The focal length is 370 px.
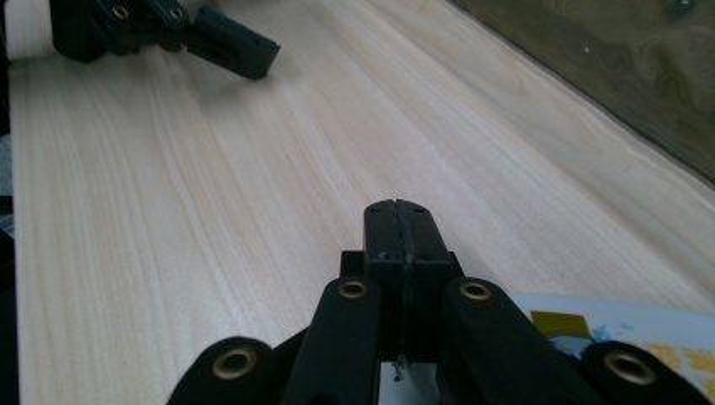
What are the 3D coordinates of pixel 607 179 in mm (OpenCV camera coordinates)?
(96, -9, 139)

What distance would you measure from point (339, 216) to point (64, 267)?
0.126 metres

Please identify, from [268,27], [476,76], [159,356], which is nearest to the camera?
[159,356]

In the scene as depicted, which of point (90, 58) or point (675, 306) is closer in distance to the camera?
point (675, 306)

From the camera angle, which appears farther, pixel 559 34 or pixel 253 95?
pixel 253 95

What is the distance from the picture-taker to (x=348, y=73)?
19.2cm

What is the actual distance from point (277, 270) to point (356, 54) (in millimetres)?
123

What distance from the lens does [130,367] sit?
0.444 ft

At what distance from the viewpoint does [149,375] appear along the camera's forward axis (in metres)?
0.133

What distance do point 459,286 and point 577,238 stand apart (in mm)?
84

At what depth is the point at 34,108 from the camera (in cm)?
22.7

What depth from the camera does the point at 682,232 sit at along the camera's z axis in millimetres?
125

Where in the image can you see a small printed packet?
(629, 331)

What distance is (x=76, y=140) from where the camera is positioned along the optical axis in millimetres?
204

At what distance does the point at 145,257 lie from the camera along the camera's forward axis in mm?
158

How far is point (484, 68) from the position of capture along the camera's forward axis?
0.579 feet

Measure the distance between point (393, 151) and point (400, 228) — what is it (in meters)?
0.081

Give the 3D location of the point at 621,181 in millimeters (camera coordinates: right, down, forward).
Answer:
(100, -8, 138)
